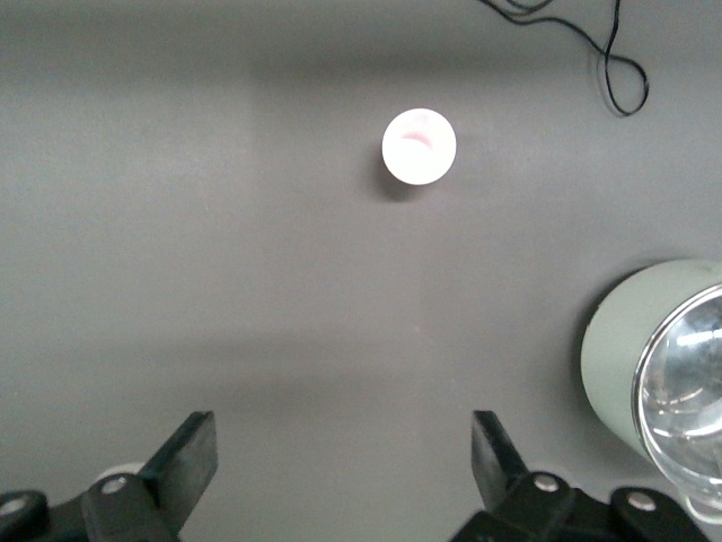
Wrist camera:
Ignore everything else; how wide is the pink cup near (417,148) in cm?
Measured across, the pink cup near (417,148) comes to 8.2 cm.
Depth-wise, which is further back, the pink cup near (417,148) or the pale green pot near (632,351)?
Between the pale green pot near (632,351) and the pink cup near (417,148), the one that lies farther from the camera is the pink cup.
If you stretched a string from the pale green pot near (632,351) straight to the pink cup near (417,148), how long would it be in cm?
The distance separating the pale green pot near (632,351) and the pink cup near (417,148) is roughly 32.4 cm.
